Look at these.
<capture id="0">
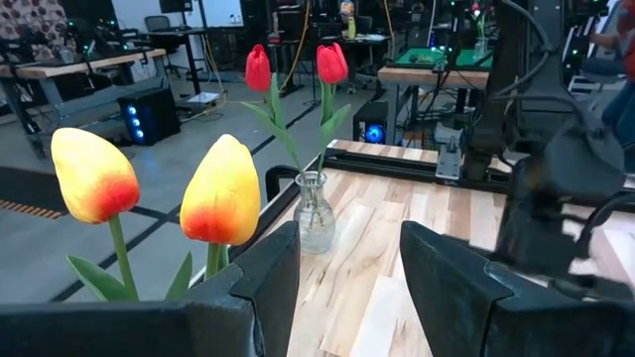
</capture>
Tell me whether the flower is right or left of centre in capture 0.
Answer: left
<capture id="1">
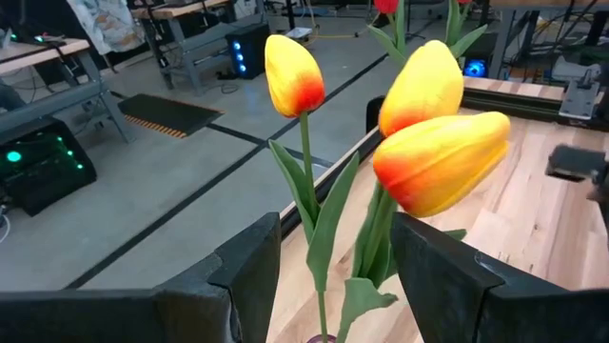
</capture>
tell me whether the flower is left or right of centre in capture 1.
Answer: right
